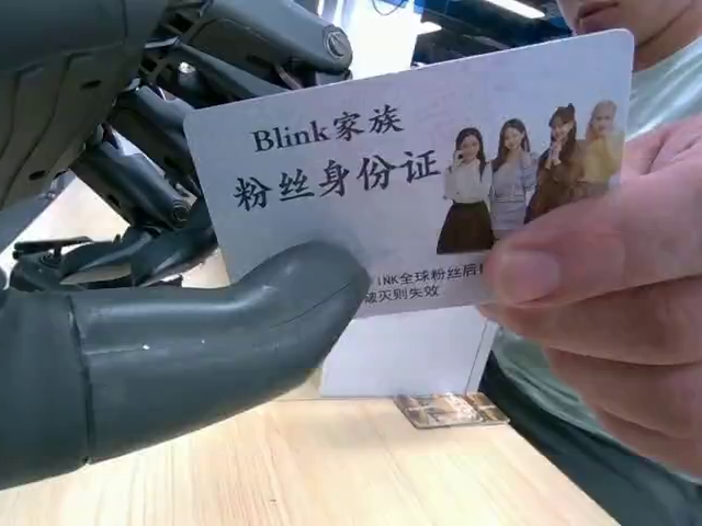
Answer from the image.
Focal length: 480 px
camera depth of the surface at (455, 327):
0.543 metres
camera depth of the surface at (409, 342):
0.523 metres
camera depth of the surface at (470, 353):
0.564 metres
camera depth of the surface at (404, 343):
0.521 metres
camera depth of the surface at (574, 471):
0.615 metres
